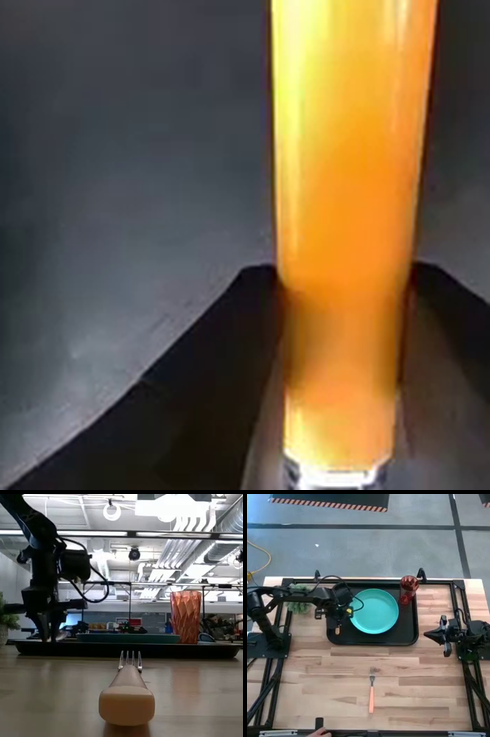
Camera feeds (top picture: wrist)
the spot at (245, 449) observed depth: 0.066 metres
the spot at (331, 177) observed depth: 0.094 metres
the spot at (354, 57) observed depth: 0.088 metres
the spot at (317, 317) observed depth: 0.103 metres
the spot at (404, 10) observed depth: 0.086 metres
